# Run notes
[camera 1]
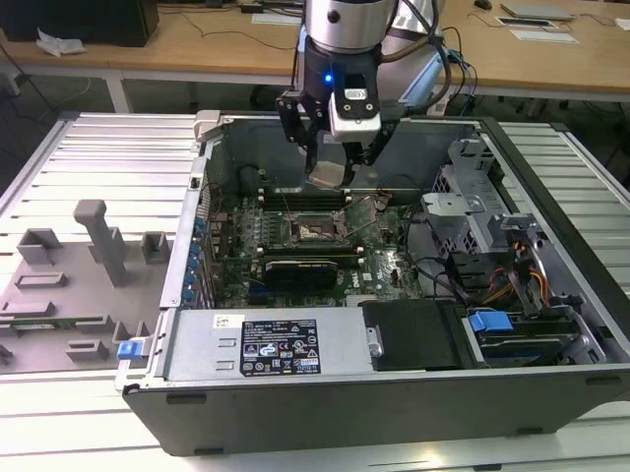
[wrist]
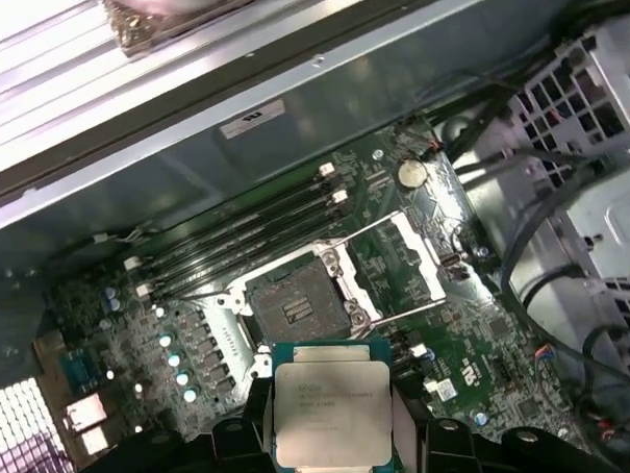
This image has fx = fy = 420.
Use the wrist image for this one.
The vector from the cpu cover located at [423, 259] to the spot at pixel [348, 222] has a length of 5.9 cm.
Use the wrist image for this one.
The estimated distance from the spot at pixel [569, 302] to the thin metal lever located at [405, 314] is 12.5 cm.
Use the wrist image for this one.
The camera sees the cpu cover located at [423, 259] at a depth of 29.2 cm.
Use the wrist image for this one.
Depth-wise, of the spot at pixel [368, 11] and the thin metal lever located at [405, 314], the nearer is the spot at pixel [368, 11].
